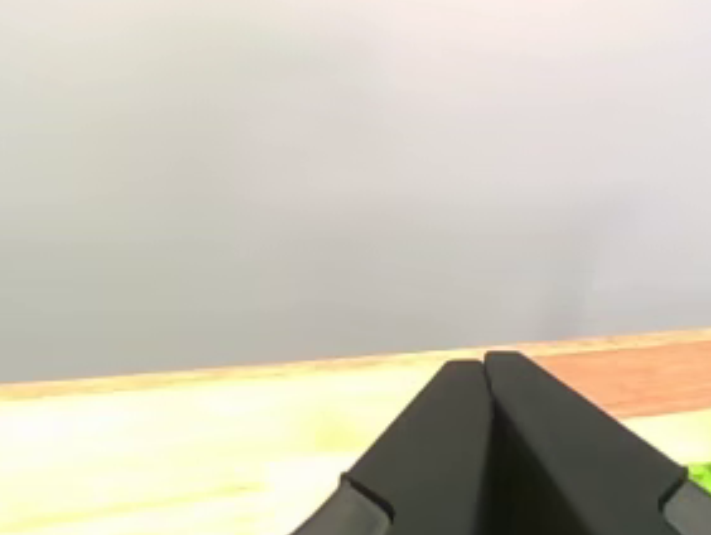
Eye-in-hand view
I'm wondering how far point (x=452, y=468) is from point (x=477, y=336). Give it in inches. No need to be exact. Format: JSON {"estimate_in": 45}
If I'm looking through this camera, how far away is point (x=477, y=336) (inches)? No need to be exact. Format: JSON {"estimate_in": 47}
closest to cam between point (x=187, y=495) and point (x=702, y=188)? Format: JSON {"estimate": "point (x=187, y=495)"}
